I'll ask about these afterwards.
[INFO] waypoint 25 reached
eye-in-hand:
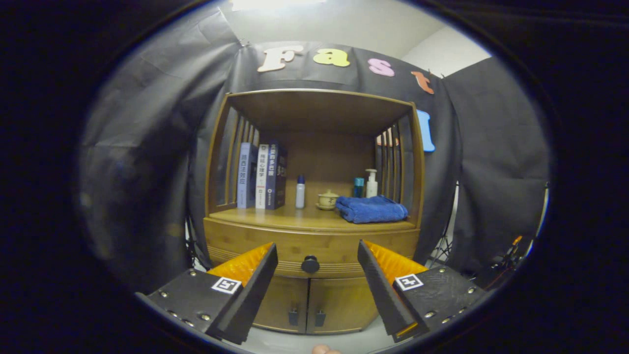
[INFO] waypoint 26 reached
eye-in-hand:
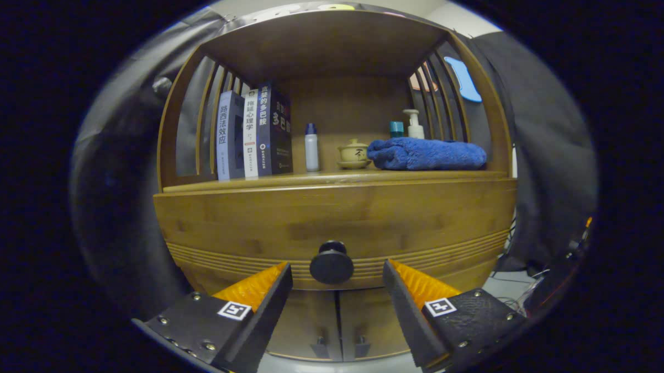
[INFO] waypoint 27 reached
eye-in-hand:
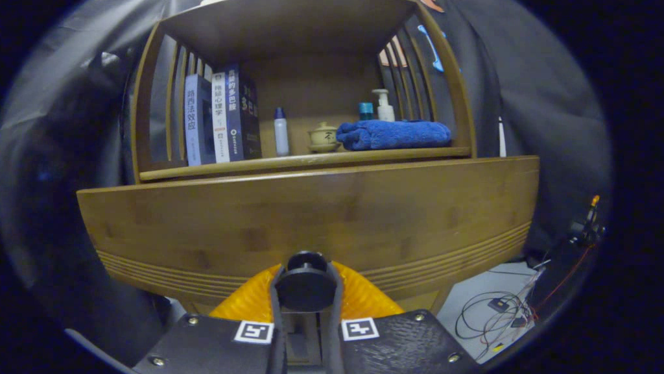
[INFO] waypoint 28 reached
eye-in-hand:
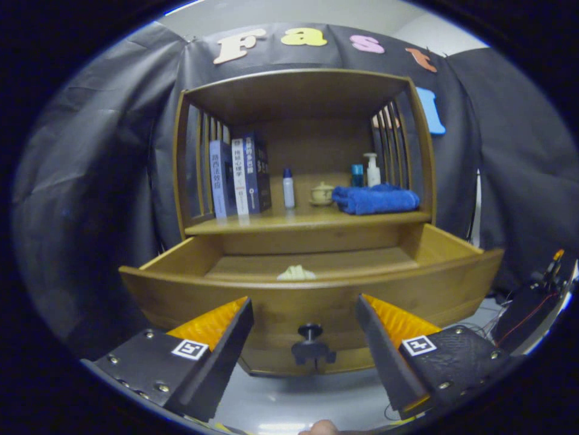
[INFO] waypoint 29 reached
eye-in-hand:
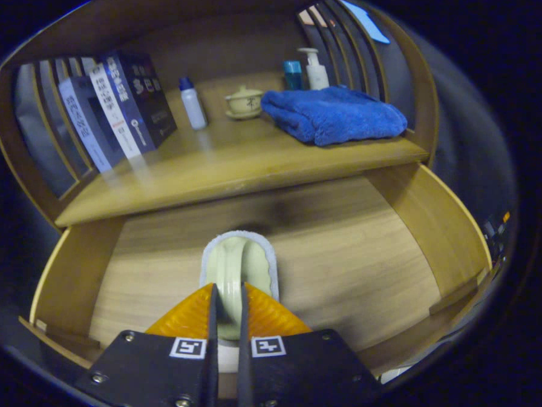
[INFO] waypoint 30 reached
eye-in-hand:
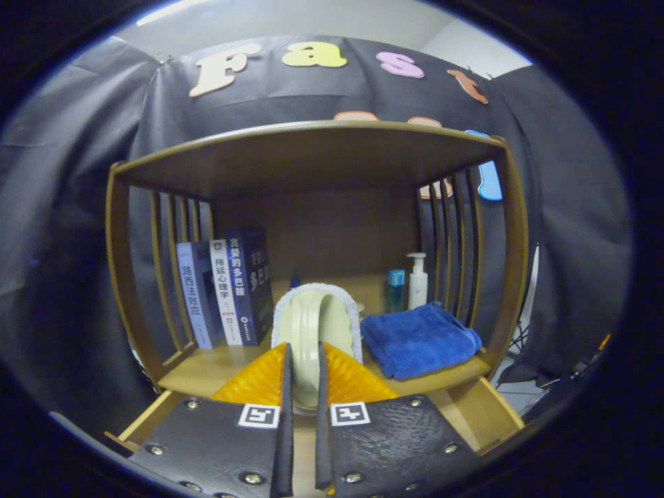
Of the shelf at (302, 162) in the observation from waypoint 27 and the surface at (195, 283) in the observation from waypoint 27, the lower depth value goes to the surface at (195, 283) in the observation from waypoint 27.
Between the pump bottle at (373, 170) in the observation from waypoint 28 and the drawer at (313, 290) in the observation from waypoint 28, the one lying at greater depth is the pump bottle.
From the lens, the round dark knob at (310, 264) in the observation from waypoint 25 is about 298 mm away.
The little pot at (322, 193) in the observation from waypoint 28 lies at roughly 593 mm from the camera.
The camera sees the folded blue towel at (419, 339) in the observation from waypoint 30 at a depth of 321 mm.
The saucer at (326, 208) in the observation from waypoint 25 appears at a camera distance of 585 mm.
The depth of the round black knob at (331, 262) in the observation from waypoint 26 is 144 mm.
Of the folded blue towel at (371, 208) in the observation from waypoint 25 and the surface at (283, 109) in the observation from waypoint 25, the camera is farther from the surface at (283, 109) in the observation from waypoint 25.
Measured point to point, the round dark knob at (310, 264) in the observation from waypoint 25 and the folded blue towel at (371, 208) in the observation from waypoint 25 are 216 mm apart.
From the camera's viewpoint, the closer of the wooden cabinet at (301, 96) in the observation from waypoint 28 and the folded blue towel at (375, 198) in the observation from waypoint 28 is the folded blue towel.
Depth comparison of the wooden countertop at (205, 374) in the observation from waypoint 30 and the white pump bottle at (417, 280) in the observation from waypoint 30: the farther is the white pump bottle.
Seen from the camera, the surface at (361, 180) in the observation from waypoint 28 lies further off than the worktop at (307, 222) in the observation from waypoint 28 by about 247 mm.
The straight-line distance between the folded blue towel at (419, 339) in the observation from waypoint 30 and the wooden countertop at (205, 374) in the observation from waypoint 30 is 368 mm.
